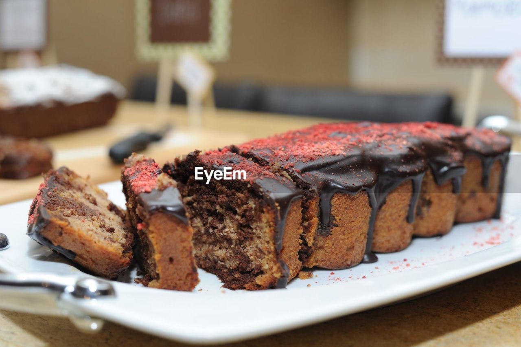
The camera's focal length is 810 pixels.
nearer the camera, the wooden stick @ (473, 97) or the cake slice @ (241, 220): The cake slice.
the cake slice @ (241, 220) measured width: 0.097 meters.
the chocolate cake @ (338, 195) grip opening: 0.092 meters.
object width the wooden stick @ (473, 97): 0.011 meters.
